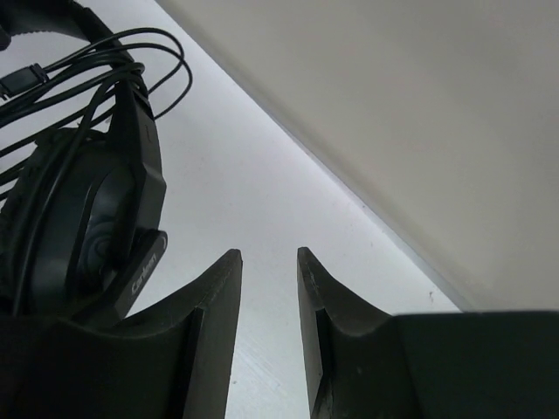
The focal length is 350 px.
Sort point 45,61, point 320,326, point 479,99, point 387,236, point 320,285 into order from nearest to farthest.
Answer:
point 320,326, point 320,285, point 479,99, point 45,61, point 387,236

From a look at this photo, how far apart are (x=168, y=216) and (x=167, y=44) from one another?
0.285m

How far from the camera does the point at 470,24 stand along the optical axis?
345mm

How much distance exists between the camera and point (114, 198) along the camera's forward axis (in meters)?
0.147

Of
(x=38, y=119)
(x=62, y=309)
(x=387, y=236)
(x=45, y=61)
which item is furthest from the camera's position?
(x=387, y=236)

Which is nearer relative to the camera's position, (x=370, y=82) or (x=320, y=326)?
(x=320, y=326)

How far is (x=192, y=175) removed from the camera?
46.7 cm

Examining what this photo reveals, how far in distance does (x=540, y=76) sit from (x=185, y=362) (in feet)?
1.381

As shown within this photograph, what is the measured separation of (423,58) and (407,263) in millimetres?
314

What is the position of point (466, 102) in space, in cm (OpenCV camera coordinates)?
(21.4, -12.6, 39.5)

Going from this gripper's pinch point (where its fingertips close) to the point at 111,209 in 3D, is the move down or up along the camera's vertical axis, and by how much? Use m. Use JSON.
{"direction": "up", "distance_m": 0.020}

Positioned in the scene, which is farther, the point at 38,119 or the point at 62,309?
the point at 38,119

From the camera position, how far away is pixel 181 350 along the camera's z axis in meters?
0.062

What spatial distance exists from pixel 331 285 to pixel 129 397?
6.3 cm

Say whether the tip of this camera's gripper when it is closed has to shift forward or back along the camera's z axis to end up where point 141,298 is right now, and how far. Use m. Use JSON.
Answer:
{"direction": "forward", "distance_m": 0.237}

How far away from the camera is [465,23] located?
13.62 inches

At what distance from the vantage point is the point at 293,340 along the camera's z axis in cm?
43.9

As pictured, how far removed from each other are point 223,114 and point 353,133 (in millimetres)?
199

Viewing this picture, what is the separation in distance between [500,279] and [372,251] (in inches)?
8.09

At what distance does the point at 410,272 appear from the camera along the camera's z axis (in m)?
0.557

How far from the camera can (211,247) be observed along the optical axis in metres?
0.442

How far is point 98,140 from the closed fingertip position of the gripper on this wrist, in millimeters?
93

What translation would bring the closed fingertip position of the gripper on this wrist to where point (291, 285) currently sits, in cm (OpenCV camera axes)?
(1.9, 7.9, 31.7)

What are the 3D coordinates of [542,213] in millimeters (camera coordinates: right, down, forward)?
(328, 2, 427)

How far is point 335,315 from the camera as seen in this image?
76mm

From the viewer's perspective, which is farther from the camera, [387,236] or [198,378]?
[387,236]

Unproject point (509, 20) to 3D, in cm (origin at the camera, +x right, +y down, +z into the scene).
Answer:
(21.7, -18.2, 32.5)
